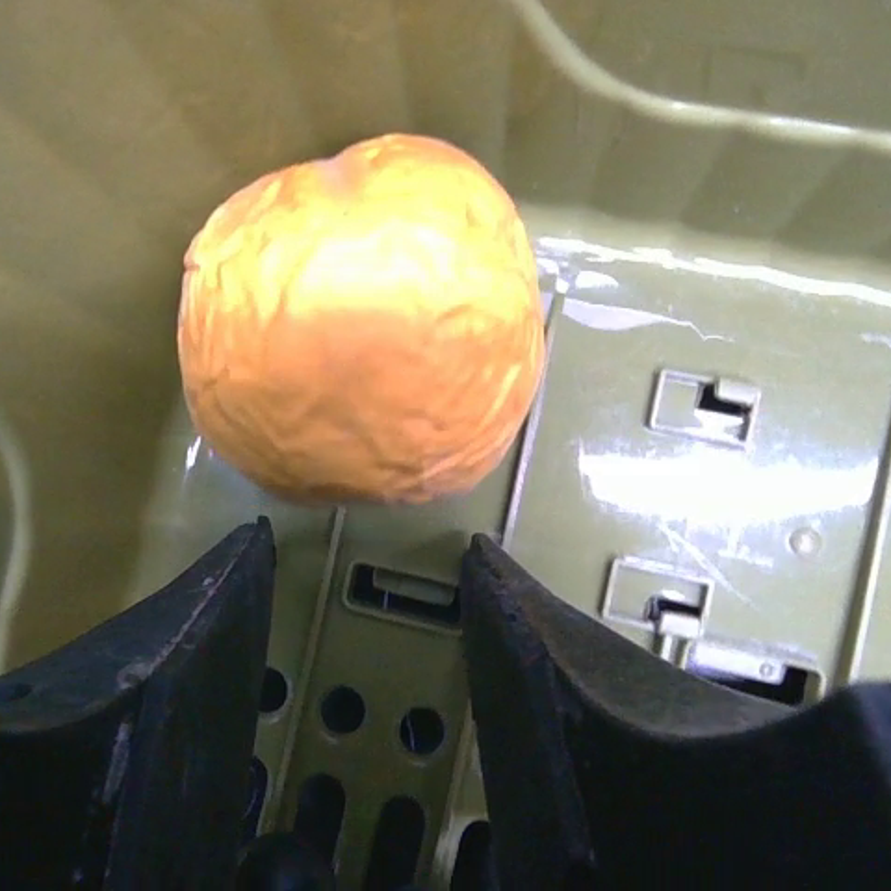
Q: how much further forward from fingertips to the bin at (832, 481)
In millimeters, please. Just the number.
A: 8
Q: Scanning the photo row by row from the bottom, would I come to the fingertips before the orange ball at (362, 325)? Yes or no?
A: yes
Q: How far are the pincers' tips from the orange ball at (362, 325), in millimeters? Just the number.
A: 61
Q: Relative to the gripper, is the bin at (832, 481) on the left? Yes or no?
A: no
